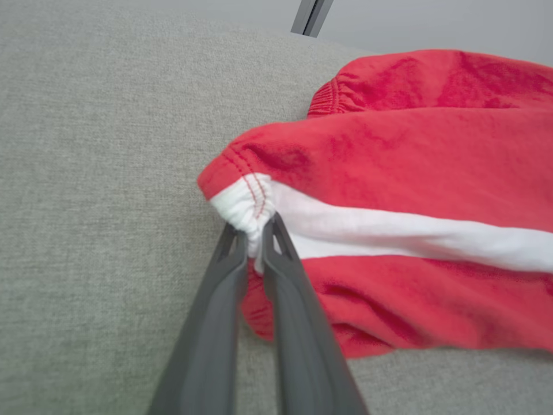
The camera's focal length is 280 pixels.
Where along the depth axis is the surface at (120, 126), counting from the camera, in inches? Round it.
6in
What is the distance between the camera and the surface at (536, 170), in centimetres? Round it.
17cm
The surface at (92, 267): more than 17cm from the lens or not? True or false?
false
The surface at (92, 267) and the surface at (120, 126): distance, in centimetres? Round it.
8cm
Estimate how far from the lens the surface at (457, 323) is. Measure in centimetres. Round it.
13cm
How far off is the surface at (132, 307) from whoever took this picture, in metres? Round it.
0.11m
